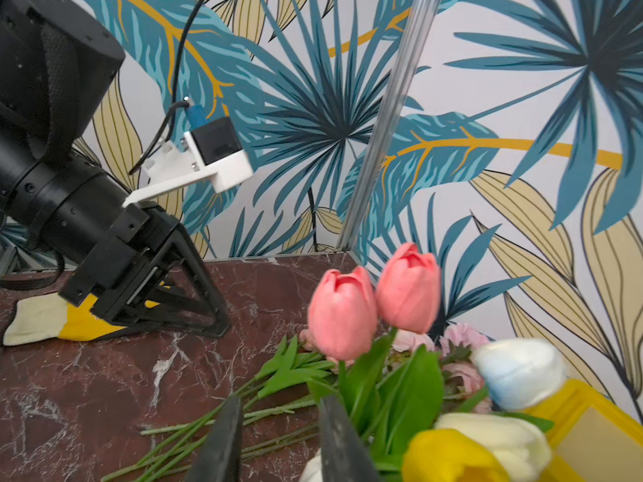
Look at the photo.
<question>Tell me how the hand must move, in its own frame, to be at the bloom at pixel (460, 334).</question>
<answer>9.8 in right; 8.8 in down; 10.6 in forward</answer>
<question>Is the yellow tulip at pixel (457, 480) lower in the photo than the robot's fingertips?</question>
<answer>yes</answer>
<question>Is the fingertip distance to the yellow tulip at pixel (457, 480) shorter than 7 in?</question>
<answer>yes</answer>
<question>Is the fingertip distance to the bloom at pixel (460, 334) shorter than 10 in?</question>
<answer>no</answer>
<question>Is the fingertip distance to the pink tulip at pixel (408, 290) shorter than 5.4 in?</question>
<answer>yes</answer>
